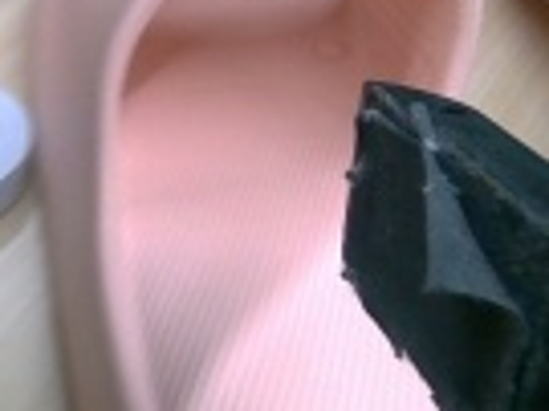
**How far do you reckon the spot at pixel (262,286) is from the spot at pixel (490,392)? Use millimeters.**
139

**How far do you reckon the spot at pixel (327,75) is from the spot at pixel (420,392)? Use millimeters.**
91

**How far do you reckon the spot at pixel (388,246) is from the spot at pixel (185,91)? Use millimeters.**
161

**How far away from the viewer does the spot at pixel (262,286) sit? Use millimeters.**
224

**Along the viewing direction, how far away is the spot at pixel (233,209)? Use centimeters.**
23.9

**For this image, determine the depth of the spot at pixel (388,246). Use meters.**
0.102

